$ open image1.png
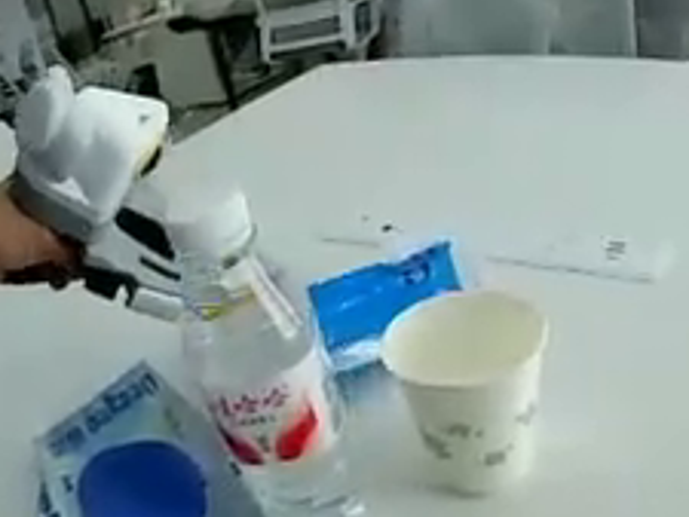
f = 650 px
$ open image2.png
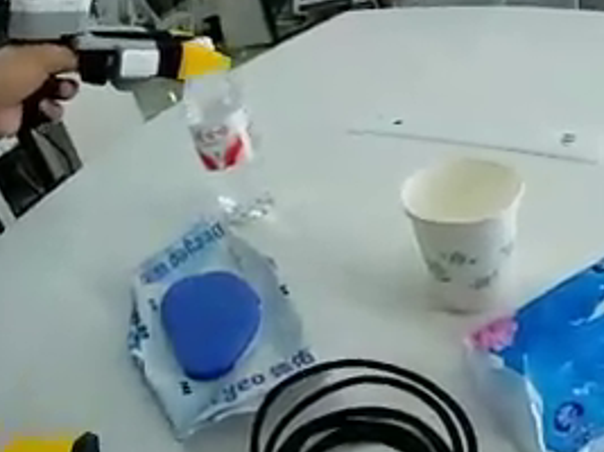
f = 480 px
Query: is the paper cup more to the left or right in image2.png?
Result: right
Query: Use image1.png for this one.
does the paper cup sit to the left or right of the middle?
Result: right
